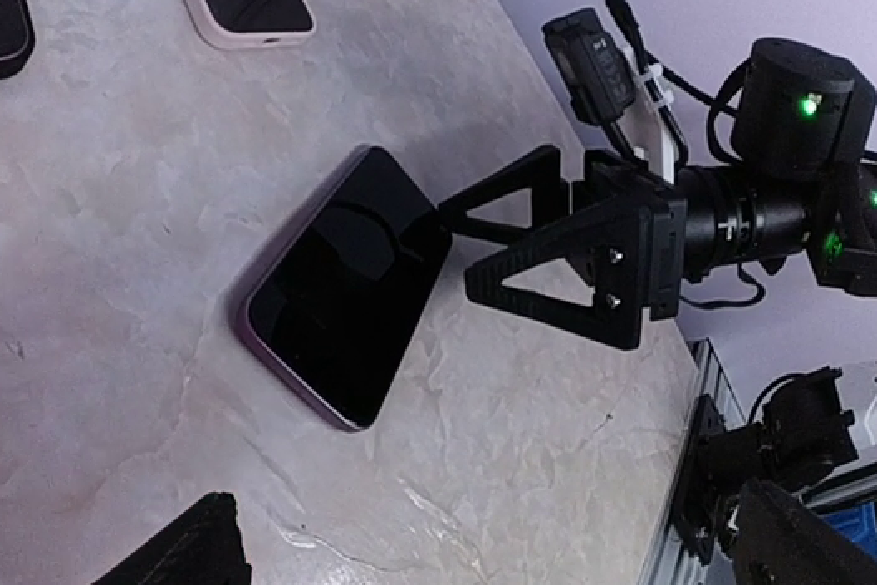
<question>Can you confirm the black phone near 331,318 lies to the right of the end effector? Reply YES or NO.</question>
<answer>NO</answer>
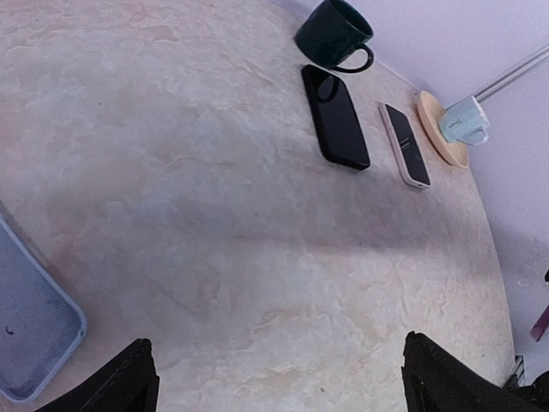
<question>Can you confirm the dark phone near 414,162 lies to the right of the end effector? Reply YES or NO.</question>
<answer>YES</answer>
